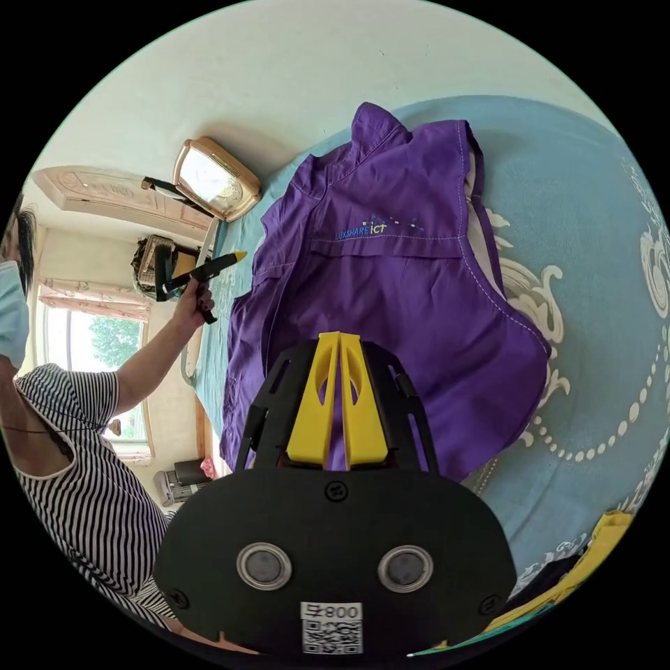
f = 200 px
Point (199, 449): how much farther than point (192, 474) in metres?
0.498 m

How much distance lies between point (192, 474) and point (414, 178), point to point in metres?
4.192 m

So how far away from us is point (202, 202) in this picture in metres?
0.653 m

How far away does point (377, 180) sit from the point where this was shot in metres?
0.243 m

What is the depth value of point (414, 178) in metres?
0.205 m

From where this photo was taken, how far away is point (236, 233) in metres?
0.681 m

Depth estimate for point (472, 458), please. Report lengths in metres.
0.139 m

